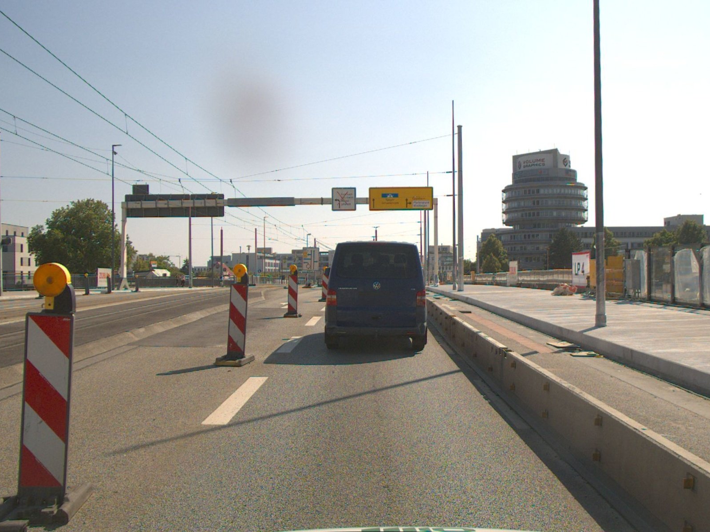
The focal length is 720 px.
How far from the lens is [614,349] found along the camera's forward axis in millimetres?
13095

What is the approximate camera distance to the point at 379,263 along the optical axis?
40.7 ft

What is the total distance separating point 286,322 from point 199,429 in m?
12.3

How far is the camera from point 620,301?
2421cm

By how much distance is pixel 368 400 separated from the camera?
831 cm

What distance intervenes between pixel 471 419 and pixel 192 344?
25.8ft

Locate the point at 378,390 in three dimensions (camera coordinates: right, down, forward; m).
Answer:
(0.30, 1.47, 8.84)

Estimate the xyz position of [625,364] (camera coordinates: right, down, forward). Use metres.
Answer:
(4.56, 1.59, 11.96)

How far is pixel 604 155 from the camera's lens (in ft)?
53.8

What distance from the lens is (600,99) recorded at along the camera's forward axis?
16.2 metres

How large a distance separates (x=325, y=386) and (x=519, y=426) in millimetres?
2946

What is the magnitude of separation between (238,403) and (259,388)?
1.01 metres

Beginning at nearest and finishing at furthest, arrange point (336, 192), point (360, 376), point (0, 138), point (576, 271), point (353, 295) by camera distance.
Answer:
point (360, 376) → point (353, 295) → point (576, 271) → point (0, 138) → point (336, 192)

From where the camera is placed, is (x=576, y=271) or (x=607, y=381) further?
(x=576, y=271)

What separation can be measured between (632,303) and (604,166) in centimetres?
782

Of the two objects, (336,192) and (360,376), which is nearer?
(360,376)

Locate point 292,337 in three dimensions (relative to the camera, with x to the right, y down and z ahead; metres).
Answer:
(-1.33, 1.45, 15.37)

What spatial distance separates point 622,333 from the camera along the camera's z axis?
14372mm

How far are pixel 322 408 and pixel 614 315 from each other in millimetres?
13138

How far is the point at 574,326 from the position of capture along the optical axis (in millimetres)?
16245

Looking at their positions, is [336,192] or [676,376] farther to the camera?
[336,192]

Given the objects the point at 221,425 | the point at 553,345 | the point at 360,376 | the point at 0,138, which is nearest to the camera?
the point at 221,425

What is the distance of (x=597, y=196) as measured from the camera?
53.2ft
